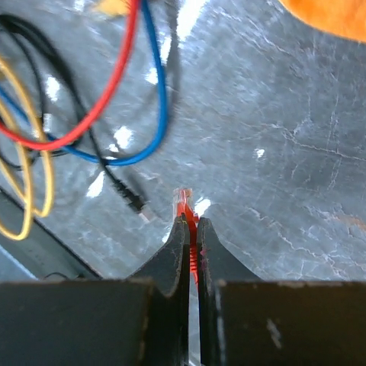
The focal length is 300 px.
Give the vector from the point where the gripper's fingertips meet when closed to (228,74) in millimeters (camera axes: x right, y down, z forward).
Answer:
(22, -87, 33)

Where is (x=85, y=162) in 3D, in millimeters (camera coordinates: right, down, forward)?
(-90, -19, 281)

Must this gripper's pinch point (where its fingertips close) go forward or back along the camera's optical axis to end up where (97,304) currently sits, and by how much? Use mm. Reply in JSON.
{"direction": "back", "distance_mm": 116}

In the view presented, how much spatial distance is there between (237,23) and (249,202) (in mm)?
119

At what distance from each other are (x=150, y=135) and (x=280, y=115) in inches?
3.94

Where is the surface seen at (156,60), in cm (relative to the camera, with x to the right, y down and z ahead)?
(-1.7, -8.0, 19.5)

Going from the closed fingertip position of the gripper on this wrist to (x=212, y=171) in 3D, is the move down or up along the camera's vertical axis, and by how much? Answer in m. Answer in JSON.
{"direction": "up", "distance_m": 0.030}

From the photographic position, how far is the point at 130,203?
26.6cm

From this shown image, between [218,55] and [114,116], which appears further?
[114,116]

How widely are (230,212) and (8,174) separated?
0.261m

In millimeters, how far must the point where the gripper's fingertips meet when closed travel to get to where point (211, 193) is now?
85

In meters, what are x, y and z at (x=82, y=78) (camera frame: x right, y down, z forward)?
(-0.078, -0.081, 0.235)

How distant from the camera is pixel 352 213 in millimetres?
188

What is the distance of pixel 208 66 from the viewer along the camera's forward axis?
0.607ft

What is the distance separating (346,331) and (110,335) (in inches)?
0.97

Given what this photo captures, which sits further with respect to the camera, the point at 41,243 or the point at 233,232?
the point at 41,243

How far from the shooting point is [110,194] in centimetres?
28.7

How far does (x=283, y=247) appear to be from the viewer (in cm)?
22.6

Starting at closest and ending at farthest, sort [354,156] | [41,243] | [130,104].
[354,156] < [130,104] < [41,243]

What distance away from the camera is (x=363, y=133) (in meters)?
0.162

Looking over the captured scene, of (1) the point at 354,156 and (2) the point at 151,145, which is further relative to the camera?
(2) the point at 151,145

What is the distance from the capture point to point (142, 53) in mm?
201

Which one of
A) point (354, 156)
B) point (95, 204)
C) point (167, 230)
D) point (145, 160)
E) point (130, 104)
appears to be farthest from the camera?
point (95, 204)

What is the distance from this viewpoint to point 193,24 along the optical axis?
177mm

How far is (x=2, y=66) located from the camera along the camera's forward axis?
0.795 feet

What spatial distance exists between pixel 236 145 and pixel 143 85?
79mm

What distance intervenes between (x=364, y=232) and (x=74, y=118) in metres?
0.241
